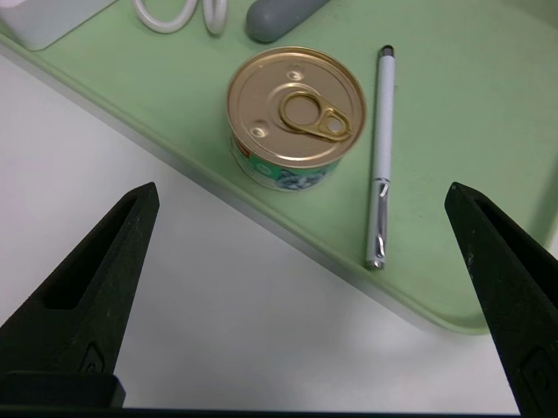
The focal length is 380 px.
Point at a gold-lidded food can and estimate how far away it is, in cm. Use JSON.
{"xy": [294, 94], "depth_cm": 17.9}
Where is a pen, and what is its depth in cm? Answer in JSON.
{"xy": [385, 73], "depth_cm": 22.3}
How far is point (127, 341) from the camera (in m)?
0.175
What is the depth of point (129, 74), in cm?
21.7
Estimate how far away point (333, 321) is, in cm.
18.4
